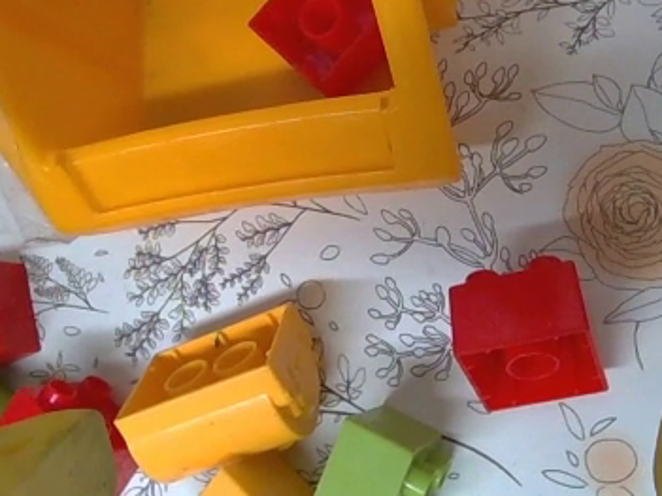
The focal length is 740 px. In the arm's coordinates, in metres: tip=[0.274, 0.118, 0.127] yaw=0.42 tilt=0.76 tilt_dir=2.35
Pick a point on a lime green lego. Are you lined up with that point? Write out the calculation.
Lime green lego: at (389, 462)
Where the gripper would land if lowered straight down: (507, 398)
Gap right in the image ≈ -0.027 m
Gap up in the image ≈ -0.013 m
Image right, in the arm's axes = (cos(yaw), sin(yaw)) = (cos(0.42), sin(0.42)) = (0.913, 0.408)
Image up, in the arm's axes = (-sin(yaw), cos(yaw)) = (-0.408, 0.913)
Move = gap right · image right + gap up · image up = -0.027 · (0.913, 0.408) + (-0.013) · (-0.408, 0.913) = (-0.019, -0.023) m
Goal = tip + move = (0.274, 0.118) + (-0.019, -0.023) = (0.255, 0.095) m
Distance to move = √((-0.019)² + (-0.023)²) = 0.030 m
Lined up (within 0.02 m)? 0.030 ≥ 0.02, so no
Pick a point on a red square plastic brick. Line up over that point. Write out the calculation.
Red square plastic brick: at (523, 329)
Where the gripper would land if lowered straight down: (507, 398)
Gap right in the image ≈ 0.007 m
Gap up in the image ≈ 0.016 m
Image right, in the arm's axes = (cos(yaw), sin(yaw)) = (cos(0.42), sin(0.42)) = (0.913, 0.408)
Image up, in the arm's axes = (-sin(yaw), cos(yaw)) = (-0.408, 0.913)
Move = gap right · image right + gap up · image up = 0.007 · (0.913, 0.408) + 0.016 · (-0.408, 0.913) = (0.000, 0.017) m
Goal = tip + move = (0.274, 0.118) + (0.000, 0.017) = (0.274, 0.135) m
Distance to move = √(0.000² + 0.017²) = 0.017 m
Lined up before the move (within 0.02 m)? 0.017 < 0.02, so yes
